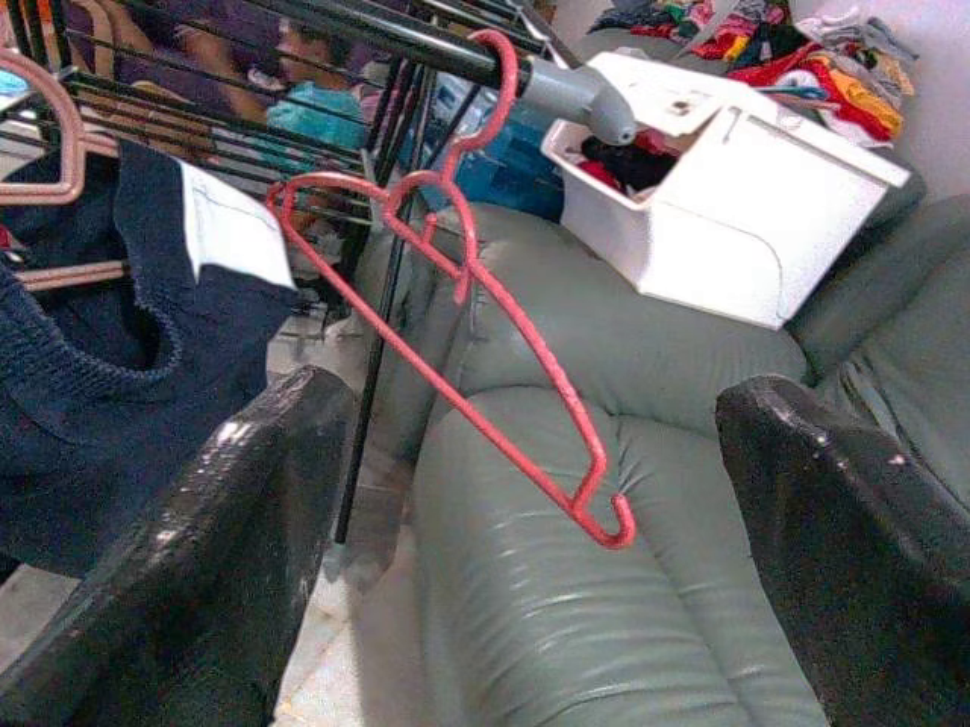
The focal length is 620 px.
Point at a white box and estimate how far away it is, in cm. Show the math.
Pixel: (729, 196)
Opposite edges: (655, 297), (761, 94)
Span in pixels = sqrt((761 - 655)^2 + (297 - 94)^2) = 229 px
Real span: about 29.0 cm
Depth = focal length * real span / span in pixels = 620 * 29.0 / 229 = 78.5 cm
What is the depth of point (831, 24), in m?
1.013
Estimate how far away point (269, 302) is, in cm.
38.7
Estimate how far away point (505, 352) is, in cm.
78.8
